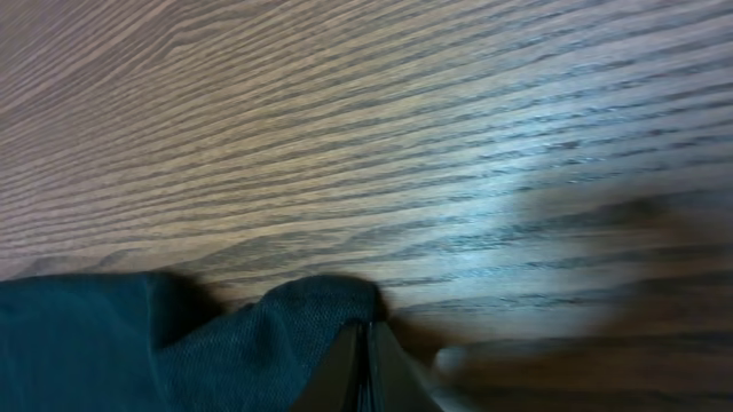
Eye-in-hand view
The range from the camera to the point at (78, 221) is nineteen centimetres.
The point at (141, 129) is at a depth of sixteen centimetres.
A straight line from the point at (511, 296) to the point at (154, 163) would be fifteen centimetres long.
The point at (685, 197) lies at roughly eight centimetres from the camera.
